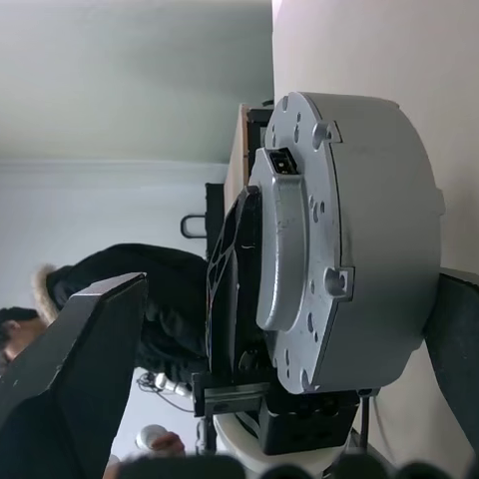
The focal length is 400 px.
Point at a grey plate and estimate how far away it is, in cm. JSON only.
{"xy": [301, 259], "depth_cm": 9.4}
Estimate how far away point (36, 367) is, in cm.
6.1
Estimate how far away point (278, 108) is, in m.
0.120
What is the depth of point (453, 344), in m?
0.080
